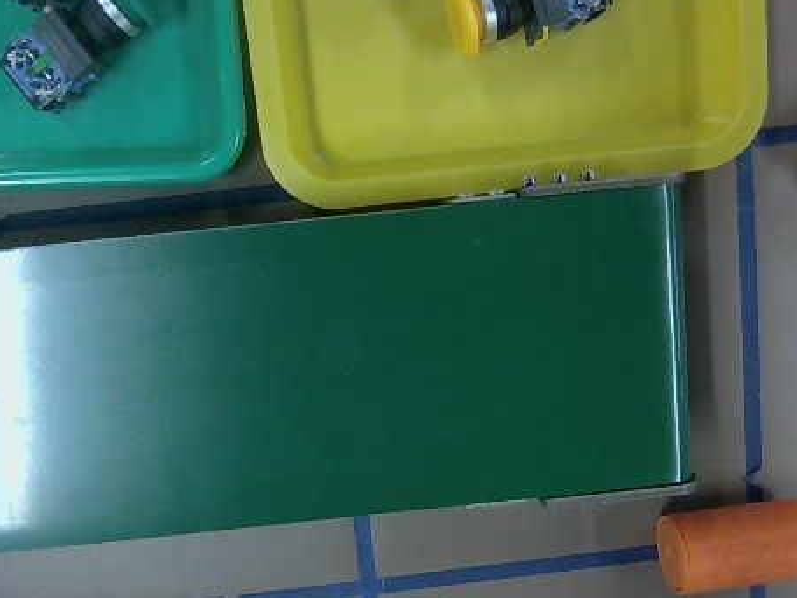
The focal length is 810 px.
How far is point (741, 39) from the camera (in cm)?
42.0
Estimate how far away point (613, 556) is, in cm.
49.8
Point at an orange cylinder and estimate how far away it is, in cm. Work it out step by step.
Pixel: (729, 548)
Edge pixels: (735, 505), (746, 587)
Apparent span = √((746 − 735)² + (587 − 505)²) = 83 px
Physical span ≈ 4.6 cm
Depth = focal length × physical span ÷ apparent span = 810 × 4.6 ÷ 83 = 44.9 cm
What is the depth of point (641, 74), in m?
0.445
